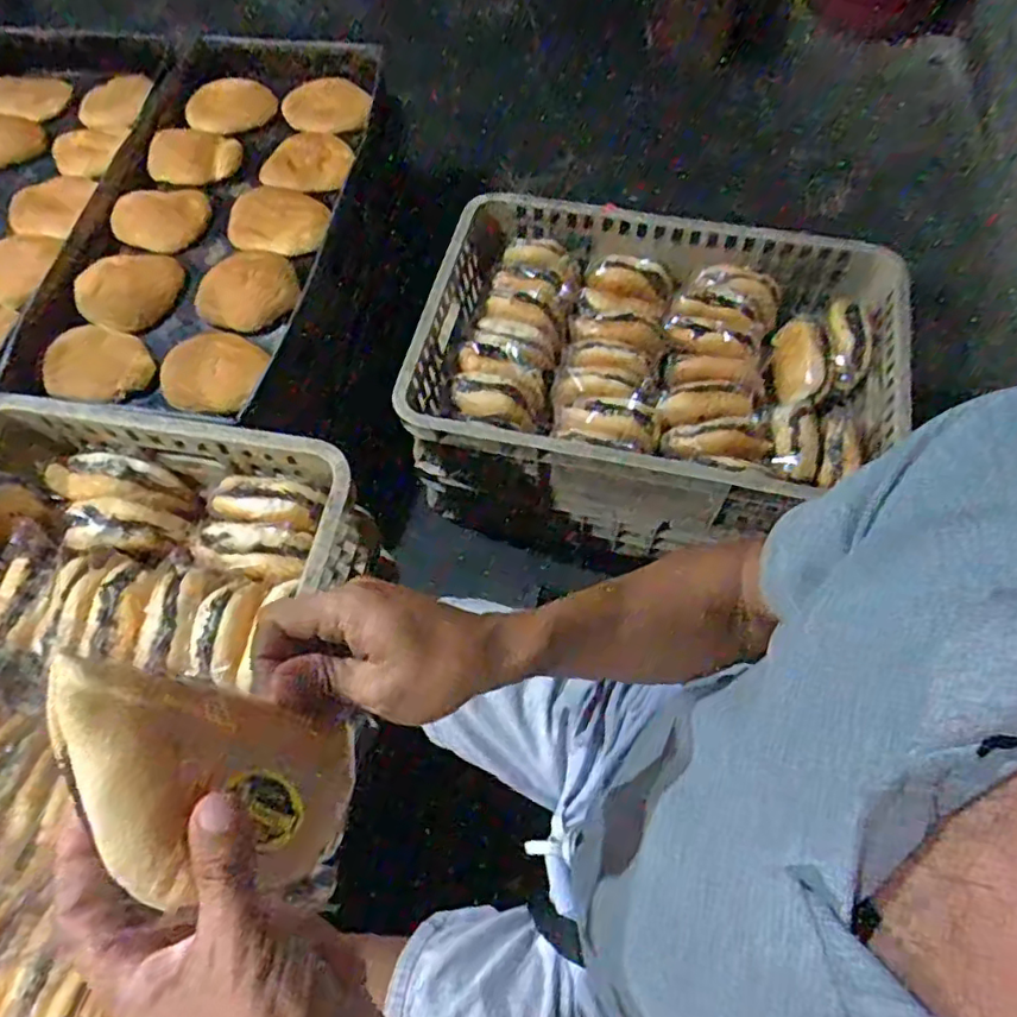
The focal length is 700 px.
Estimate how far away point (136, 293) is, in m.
1.006
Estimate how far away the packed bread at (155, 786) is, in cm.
29.2
